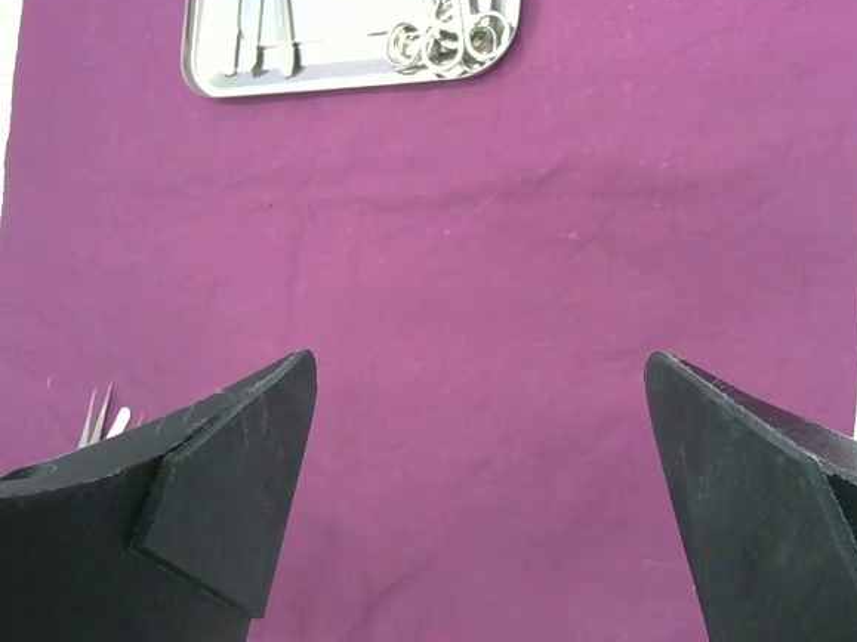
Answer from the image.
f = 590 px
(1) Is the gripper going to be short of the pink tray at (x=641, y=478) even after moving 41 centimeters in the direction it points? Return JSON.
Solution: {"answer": null}
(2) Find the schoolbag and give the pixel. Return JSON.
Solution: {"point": null}
(3) Can the camera see the tray right now? Return JSON.
Solution: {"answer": true}
